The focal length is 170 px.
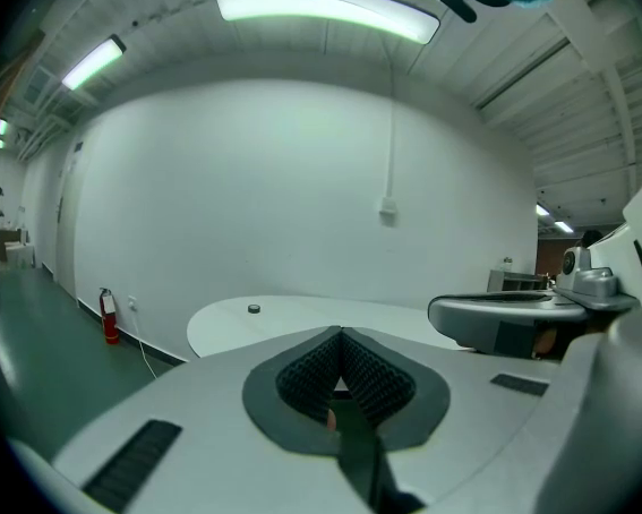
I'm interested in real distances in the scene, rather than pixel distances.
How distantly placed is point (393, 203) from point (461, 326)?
0.954m

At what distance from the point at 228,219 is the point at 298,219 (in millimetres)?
410

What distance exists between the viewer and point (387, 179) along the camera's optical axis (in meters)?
0.926

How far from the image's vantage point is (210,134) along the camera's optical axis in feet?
2.811

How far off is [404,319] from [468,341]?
778 mm

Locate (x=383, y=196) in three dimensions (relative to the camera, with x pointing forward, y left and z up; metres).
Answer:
(0.935, -0.370, 0.363)

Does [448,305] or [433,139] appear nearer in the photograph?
[448,305]

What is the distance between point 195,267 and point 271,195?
2.087 feet

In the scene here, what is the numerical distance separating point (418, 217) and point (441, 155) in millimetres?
537

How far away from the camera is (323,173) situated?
2.993ft

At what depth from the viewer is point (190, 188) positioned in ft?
2.905

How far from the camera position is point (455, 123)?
2.947 ft

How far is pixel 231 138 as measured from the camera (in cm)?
86.8

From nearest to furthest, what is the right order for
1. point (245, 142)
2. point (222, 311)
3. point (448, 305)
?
point (448, 305) → point (222, 311) → point (245, 142)

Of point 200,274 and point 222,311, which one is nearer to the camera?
point 222,311

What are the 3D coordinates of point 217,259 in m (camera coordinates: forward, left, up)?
(0.931, 0.602, -0.023)

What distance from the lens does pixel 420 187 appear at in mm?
935

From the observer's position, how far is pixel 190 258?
92.4cm

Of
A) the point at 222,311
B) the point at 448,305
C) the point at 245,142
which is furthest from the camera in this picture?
the point at 245,142

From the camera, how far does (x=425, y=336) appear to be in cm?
57.7

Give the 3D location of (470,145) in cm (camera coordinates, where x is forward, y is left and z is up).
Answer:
(91.5, -121.3, 90.9)

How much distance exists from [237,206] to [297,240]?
0.401m
